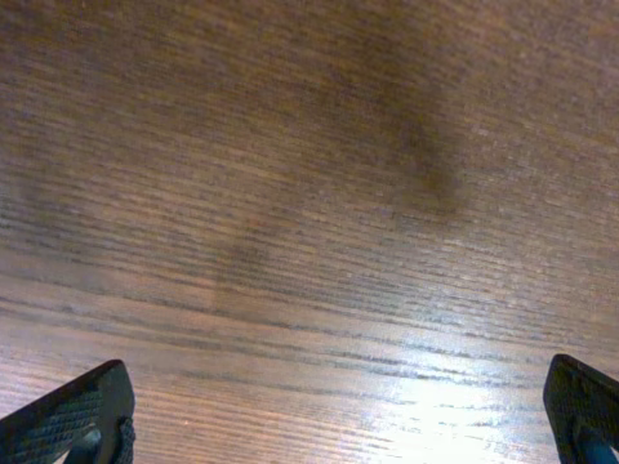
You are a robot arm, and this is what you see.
the surface at [154, 356] camera range:
124 millimetres.
the surface at [366, 155] camera range:
110 millimetres.
the surface at [66, 85] camera range:
104 millimetres.
